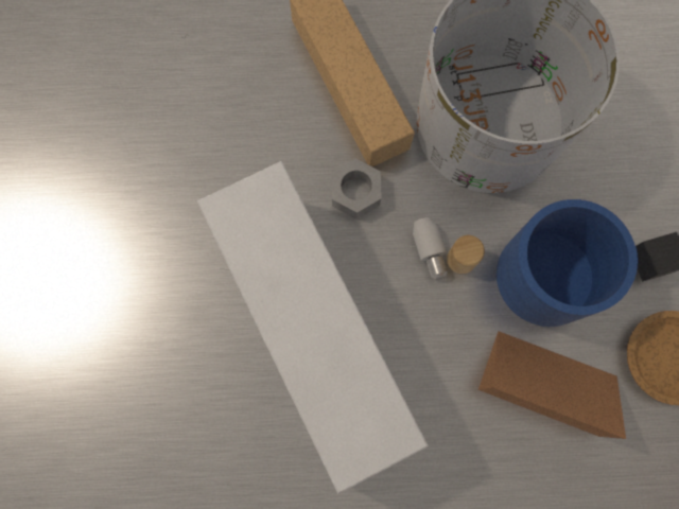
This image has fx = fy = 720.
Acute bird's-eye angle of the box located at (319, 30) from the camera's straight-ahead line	27°
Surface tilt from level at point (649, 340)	0°
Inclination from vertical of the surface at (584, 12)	1°
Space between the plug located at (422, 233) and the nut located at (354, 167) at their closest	2.6 cm
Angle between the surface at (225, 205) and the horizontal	0°
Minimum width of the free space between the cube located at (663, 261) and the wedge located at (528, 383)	6.5 cm
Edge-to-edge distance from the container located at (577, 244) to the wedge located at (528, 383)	1.2 cm
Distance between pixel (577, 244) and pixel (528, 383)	10.5 cm
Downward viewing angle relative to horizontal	78°
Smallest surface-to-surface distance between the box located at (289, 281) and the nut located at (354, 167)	2.3 cm
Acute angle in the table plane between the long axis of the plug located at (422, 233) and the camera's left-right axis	74°
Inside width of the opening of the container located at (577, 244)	5.9 cm
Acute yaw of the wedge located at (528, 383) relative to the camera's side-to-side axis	21°
